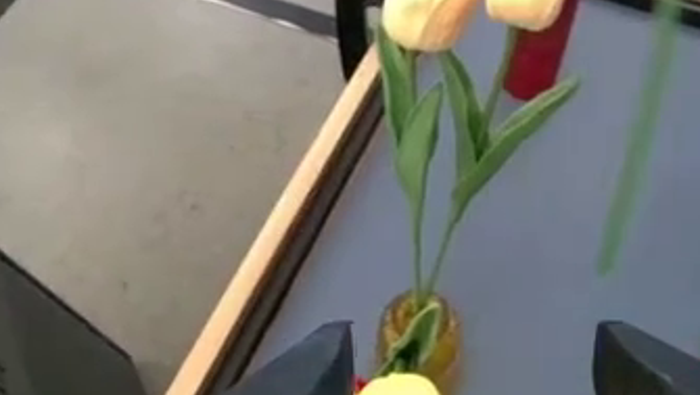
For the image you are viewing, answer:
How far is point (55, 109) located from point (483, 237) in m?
1.45

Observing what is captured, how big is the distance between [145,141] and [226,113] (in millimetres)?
200

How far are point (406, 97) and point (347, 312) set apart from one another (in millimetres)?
251

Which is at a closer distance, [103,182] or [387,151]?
[387,151]

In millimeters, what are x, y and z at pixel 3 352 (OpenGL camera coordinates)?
(-406, -183, -822)

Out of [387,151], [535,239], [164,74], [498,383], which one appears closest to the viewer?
[498,383]

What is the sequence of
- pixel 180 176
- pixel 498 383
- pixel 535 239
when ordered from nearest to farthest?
pixel 498 383 → pixel 535 239 → pixel 180 176

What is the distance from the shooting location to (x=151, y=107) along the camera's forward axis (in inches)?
67.38

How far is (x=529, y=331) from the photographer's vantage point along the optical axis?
1.680 ft

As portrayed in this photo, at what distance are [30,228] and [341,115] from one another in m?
1.19

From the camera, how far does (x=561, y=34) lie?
1.826 feet

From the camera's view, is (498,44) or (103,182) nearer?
(498,44)

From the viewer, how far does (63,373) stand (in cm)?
89.7

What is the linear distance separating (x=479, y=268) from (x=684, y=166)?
211 mm

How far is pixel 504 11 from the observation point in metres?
0.30

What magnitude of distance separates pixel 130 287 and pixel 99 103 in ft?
1.67

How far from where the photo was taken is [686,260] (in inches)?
20.95

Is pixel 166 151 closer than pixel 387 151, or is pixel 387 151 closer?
pixel 387 151

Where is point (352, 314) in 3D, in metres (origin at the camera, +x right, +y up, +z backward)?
(0.003, -0.092, -0.530)

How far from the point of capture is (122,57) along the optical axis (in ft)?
5.89

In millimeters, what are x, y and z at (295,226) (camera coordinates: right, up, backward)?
(-43, -25, -560)

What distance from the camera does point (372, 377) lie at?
50.5 centimetres

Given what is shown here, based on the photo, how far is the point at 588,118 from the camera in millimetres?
609
